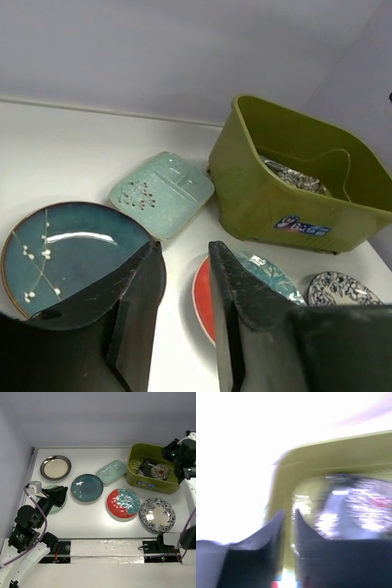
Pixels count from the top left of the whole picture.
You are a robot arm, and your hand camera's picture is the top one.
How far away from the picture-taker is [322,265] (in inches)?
28.21

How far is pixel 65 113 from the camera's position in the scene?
694mm

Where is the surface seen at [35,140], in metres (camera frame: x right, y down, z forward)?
(-0.275, -0.094, 0.609)

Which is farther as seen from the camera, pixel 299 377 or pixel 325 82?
pixel 325 82

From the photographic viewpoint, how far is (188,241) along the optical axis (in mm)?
602

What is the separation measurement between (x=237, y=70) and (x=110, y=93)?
0.306 m

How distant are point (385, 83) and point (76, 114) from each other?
0.710 meters

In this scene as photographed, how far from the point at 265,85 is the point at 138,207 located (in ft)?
1.721

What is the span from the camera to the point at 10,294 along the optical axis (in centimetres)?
39.5

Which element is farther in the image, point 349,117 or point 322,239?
point 349,117

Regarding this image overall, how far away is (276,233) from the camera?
63.9 centimetres

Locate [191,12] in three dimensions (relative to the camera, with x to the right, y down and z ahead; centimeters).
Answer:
(-0.9, -35.2, 69.2)

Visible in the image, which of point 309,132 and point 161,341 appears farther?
point 309,132

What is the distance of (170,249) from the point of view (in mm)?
573

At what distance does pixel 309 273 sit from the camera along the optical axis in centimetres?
68.3

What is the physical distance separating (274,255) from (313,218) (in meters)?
0.110

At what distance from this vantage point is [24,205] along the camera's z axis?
0.510 metres
